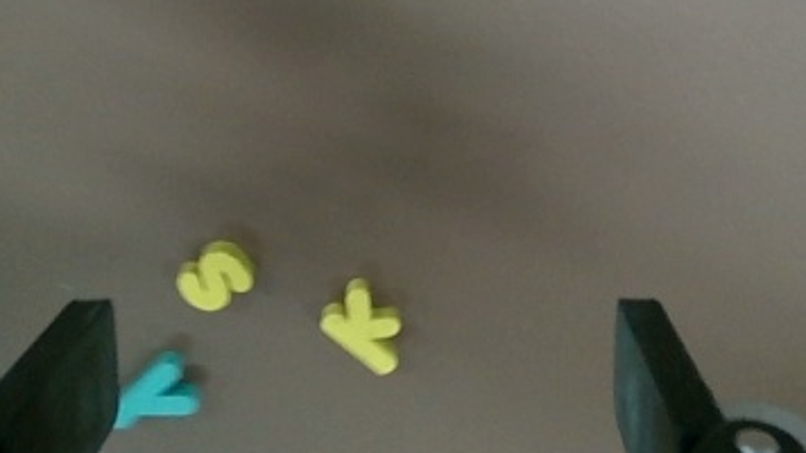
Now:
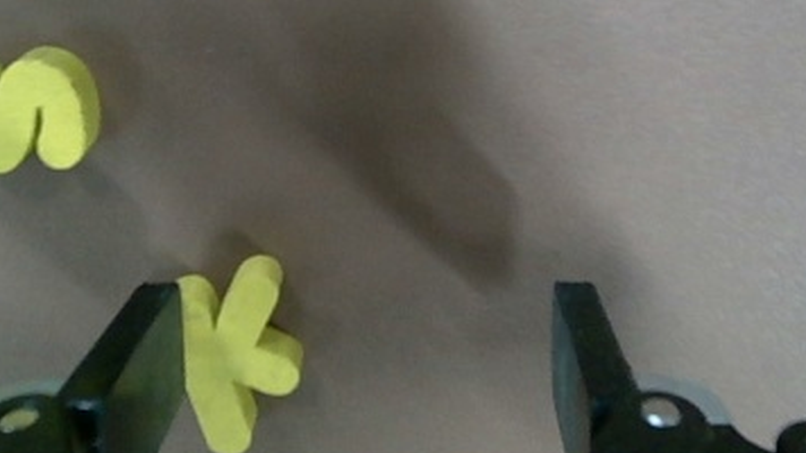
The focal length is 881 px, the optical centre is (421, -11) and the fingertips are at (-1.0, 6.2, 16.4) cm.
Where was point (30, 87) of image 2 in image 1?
[212, 264]
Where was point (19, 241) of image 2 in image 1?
[250, 333]
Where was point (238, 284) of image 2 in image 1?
[349, 296]
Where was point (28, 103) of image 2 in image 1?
[215, 271]
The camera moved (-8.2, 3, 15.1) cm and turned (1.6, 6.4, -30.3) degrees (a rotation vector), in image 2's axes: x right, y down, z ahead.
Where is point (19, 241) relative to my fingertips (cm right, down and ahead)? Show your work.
Same point in image 1: (250, 333)
Lens distortion: small
Corrected for the turn = (250, 333) rotated by (-1.6, -6.4, 30.3) degrees = (-19, 208)
Disparity in x = -19 − 19 = -38 px
Pixels from centre = -19 − 421 = -440 px
Depth = (focal length × move right − pixels from centre × move ahead) / disparity = (881 × (-8.2) − (-440) × 15.1) / (-38) = (-7224.2 − (-6644)) / (-38) = -580.2 / (-38) = 15.3 cm
Right of the camera = (x − centre x) × depth / focal length = (19 − 421) × 15.3 / 881 = -7.0 cm
Down from the camera = (y − centre y) × depth / focal length = (241 − (-11)) × 15.3 / 881 = 4.4 cm
From the fingertips = (right, down, depth) − fingertips = (-7.0, 4.4, 15.3) − (-1.0, 6.2, 16.4) = (-6.0, -1.8, -1.1) cm
Between the fingers? no
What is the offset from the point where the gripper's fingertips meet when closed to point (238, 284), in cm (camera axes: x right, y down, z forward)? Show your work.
Same point in image 1: (349, 296)
Lens distortion: small
Corrected for the turn = (349, 296) rotated by (-1.6, -6.4, 30.3) degrees = (94, 224)
Disparity in x = 94 − 238 = -144 px
Pixels from centre = 94 − 421 = -327 px
Depth = (focal length × move right − pixels from centre × move ahead) / disparity = (881 × (-8.2) − (-327) × 15.1) / (-144) = (-7224.2 − (-4937.7)) / (-144) = -2286.5 / (-144) = 15.9 cm
Right of the camera = (x − centre x) × depth / focal length = (238 − 421) × 15.9 / 881 = -3.3 cm
Down from the camera = (y − centre y) × depth / focal length = (284 − (-11)) × 15.9 / 881 = 5.3 cm
From the fingertips = (right, down, depth) − fingertips = (-3.3, 5.3, 15.9) − (-1.0, 6.2, 16.4) = (-2.3, -0.9, -0.5) cm
Between the fingers? maybe
